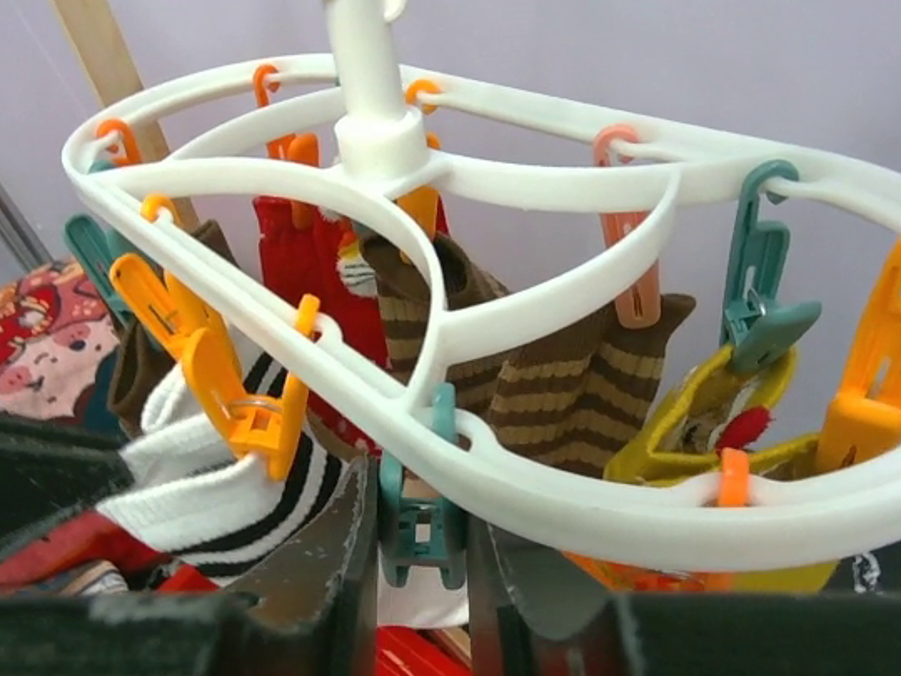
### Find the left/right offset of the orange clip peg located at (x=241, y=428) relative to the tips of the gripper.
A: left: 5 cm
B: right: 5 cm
A

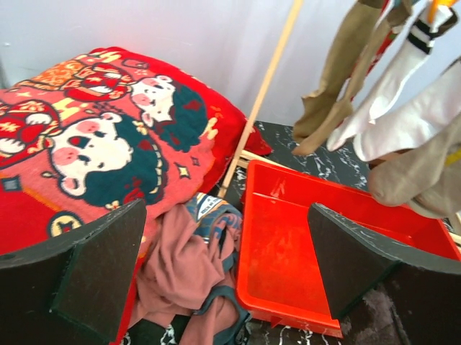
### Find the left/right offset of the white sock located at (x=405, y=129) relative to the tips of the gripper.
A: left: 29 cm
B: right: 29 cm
B

